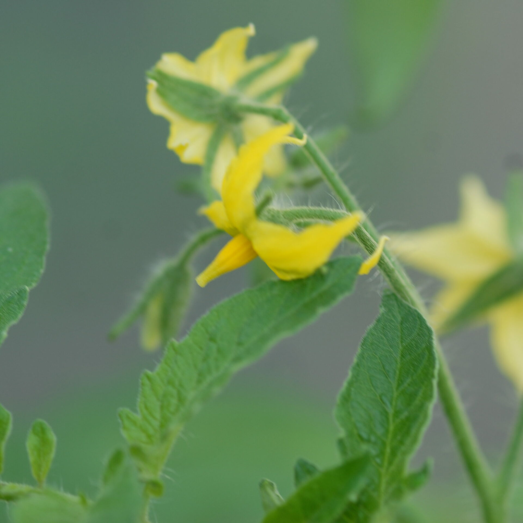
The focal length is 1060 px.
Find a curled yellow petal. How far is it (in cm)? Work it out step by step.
Pixel: (298, 245)
Edges: (258, 252), (355, 228)
Size in pixels = √((355 - 258)² + (252 - 228)²) = 100 px
Actual size ≈ 1.1 cm
Distance from the camera = focal length × actual size / size in pixels = 1060 × 1.1 / 100 = 11.7 cm
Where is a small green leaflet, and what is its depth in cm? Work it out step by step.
Pixel: (224, 355)
Edges: (126, 436), (358, 256)
Size in pixels = √((358 - 126)² + (436 - 256)²) = 294 px
Actual size ≈ 3.3 cm
Distance from the camera = focal length × actual size / size in pixels = 1060 × 3.3 / 294 = 11.9 cm
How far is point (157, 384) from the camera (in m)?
0.119
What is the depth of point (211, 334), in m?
0.117
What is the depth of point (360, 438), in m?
0.121
